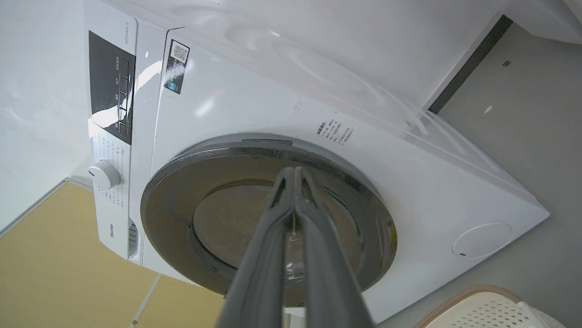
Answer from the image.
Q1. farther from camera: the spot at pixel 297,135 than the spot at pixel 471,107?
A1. No.

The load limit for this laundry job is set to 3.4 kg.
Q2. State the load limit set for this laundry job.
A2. 3.4 kg

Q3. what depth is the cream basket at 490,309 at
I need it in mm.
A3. The camera is 371 mm from the cream basket at 490,309.

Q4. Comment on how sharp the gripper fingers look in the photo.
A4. Somewhat blurry

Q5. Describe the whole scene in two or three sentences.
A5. A white front-loading appliance with a round dark door fills most of the view, tilted at an angle, with a knob and a dark panel on its front. A pair of dark gripper fingers reaches in from the bottom edge toward the door. A light-coloured basket is partly visible at the bottom right, and a tan surface is at the lower left.

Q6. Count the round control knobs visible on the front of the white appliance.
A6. One

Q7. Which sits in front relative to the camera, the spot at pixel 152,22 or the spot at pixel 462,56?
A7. That would be the spot at pixel 152,22.

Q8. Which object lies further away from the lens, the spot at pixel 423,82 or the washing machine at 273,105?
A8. The spot at pixel 423,82, it's more distant.

